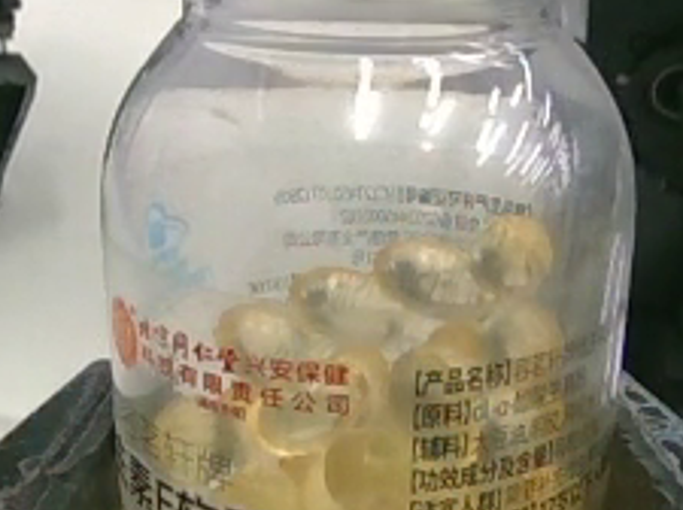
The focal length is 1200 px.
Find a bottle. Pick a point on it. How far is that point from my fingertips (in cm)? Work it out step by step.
Where the fingertips would meet: pixel (369, 393), depth ≈ 14.9 cm
Bottle: pixel (371, 198), depth ≈ 9.3 cm
Forward = object depth - fingertip depth = 9.3 - 14.9 = -5.6 cm
Right of the fingertips ≈ 0.0 cm
Down from the fingertips ≈ -2.2 cm
Straight-line distance = sqrt(forward^2 + right^2 + down^2) = sqrt((-5.6)^2 + 0.0^2 + (-2.2)^2) = 6.0 cm
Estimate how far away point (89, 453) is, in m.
0.110
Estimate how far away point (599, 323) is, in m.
0.106
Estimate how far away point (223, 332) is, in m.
0.097
